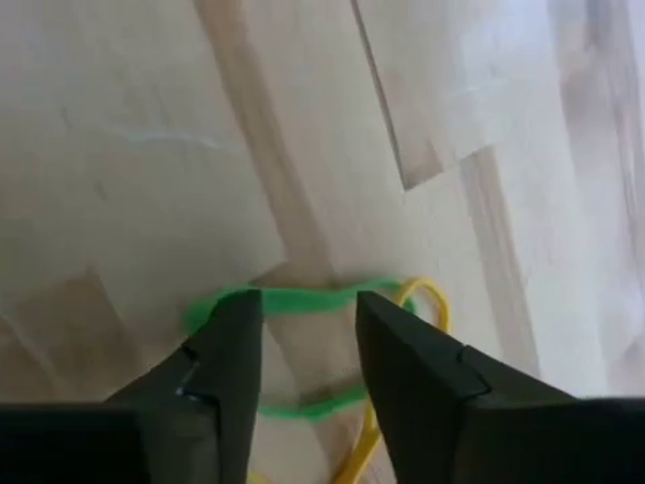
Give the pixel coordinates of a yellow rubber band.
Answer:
[429, 308]

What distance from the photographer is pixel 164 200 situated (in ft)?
0.313

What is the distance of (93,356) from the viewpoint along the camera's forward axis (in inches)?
3.54

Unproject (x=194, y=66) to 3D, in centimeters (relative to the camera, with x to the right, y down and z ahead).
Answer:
(-2.9, -4.0, 9.6)

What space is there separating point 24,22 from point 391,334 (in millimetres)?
93

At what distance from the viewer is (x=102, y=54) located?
0.086 metres

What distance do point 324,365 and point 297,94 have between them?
74 millimetres

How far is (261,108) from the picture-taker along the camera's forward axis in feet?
0.349

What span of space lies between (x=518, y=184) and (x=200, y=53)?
0.121 metres

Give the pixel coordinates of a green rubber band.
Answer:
(293, 296)

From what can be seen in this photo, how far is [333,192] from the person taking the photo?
4.76 inches

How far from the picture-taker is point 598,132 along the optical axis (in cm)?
19.2

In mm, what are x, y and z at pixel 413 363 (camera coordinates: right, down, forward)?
(15, 21, 77)

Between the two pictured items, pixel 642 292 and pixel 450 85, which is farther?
pixel 642 292

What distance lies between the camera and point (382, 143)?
0.129 m

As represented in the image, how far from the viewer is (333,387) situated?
127 mm

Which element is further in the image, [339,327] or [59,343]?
[339,327]

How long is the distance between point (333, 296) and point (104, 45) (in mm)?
83

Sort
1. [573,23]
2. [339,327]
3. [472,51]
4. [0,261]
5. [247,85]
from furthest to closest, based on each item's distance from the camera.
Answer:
[573,23]
[472,51]
[339,327]
[247,85]
[0,261]
